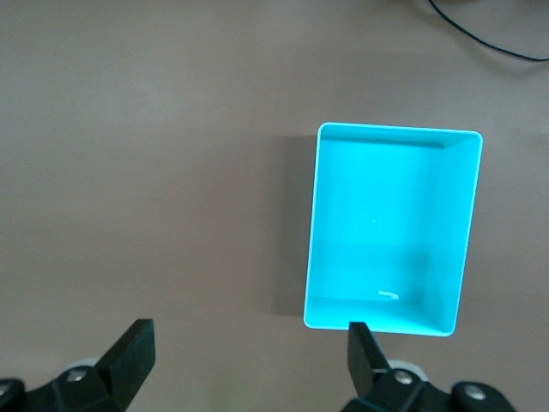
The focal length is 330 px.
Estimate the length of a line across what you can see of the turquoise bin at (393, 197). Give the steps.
Physical size ~ 25.2 cm
Edges: (311, 223), (469, 235)
Size in the image = sqrt((469 - 311)**2 + (235 - 223)**2) = 158 px
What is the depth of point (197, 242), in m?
0.612
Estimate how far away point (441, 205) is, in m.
0.580
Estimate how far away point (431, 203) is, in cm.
59.5
